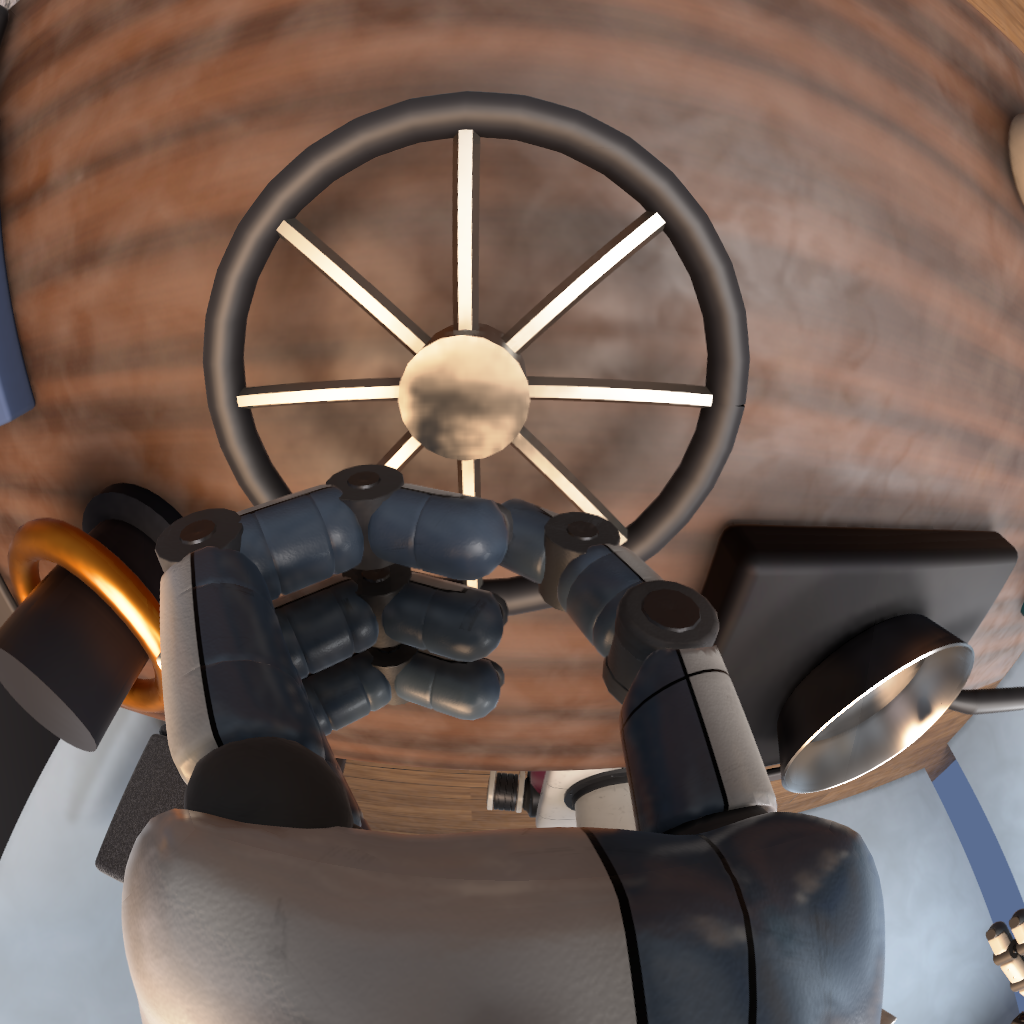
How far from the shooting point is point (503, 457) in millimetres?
217

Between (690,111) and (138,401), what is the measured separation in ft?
0.990

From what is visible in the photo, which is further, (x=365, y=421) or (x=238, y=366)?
(x=365, y=421)

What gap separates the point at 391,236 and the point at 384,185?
2.3 cm

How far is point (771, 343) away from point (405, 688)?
0.680 ft

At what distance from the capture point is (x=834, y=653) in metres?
0.237

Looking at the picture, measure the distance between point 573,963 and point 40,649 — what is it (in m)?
0.247

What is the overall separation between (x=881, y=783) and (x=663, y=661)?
4.204 m

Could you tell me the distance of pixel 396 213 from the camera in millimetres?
159

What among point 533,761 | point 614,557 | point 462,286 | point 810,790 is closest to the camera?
point 614,557

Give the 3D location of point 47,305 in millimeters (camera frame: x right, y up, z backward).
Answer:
(-270, 120, -157)

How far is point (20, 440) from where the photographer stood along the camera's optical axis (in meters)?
0.197

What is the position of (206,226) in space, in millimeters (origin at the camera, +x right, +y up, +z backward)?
(-138, 129, -153)

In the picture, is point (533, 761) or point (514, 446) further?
point (533, 761)

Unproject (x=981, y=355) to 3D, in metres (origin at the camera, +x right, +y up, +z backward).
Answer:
(0.296, 0.099, -0.177)

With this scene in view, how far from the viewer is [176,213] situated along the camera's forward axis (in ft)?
0.482

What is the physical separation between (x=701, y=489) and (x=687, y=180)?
0.425 ft

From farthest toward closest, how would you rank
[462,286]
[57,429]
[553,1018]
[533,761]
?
[533,761]
[57,429]
[462,286]
[553,1018]

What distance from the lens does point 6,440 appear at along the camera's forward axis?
0.642 feet

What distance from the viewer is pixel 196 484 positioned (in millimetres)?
221

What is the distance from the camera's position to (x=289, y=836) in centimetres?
3.0

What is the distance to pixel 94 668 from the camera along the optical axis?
0.153 meters

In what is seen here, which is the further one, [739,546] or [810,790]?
[810,790]
